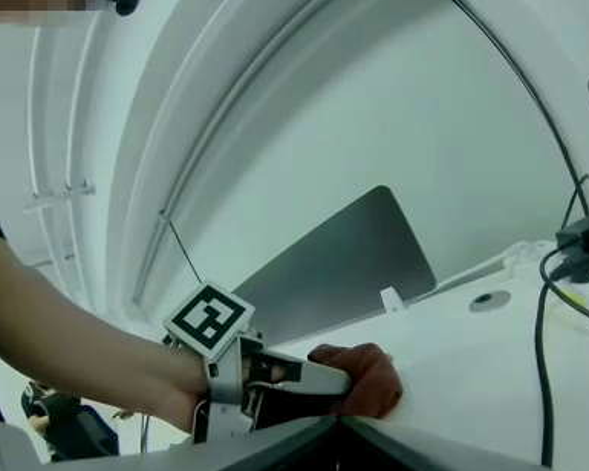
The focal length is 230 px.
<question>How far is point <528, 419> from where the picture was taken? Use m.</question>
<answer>Maybe 0.075 m.</answer>
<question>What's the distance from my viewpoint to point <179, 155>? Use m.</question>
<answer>About 1.240 m.</answer>
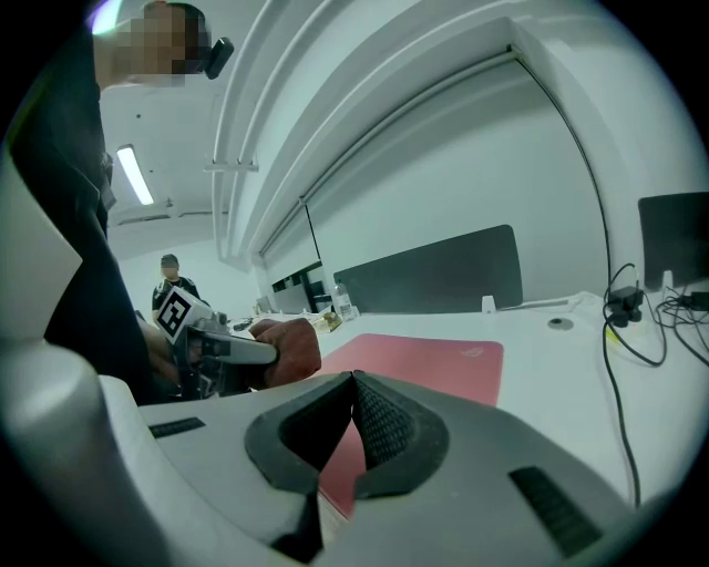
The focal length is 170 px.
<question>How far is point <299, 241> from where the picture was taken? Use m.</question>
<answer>Maybe 1.668 m.</answer>
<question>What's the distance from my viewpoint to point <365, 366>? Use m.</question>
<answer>About 0.396 m.</answer>
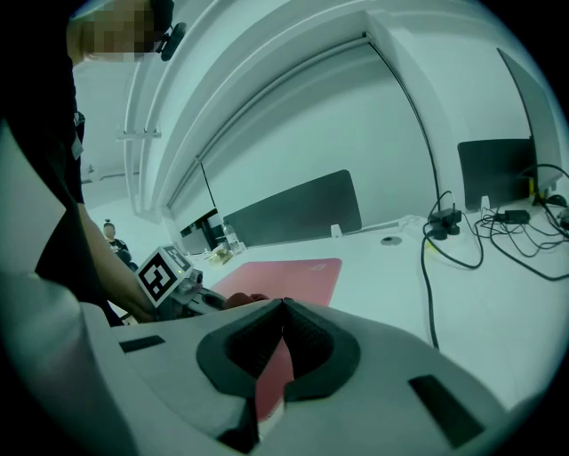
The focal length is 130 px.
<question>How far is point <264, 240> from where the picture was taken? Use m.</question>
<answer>Maybe 0.752 m.</answer>
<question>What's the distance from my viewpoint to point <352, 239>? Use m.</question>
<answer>About 0.470 m.</answer>
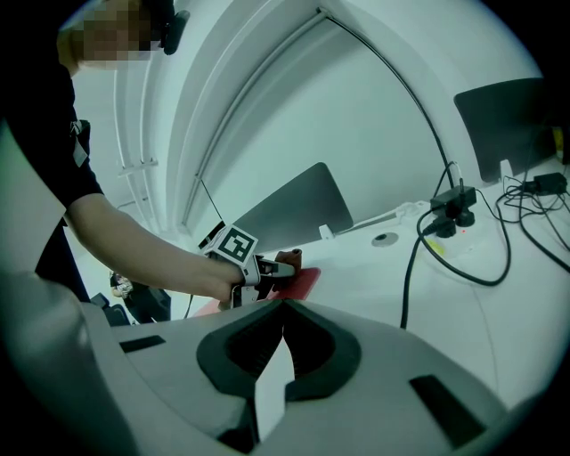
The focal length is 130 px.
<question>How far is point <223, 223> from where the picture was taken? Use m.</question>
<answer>Maybe 1.476 m.</answer>
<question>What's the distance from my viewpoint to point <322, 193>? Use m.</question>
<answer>About 0.422 m.</answer>
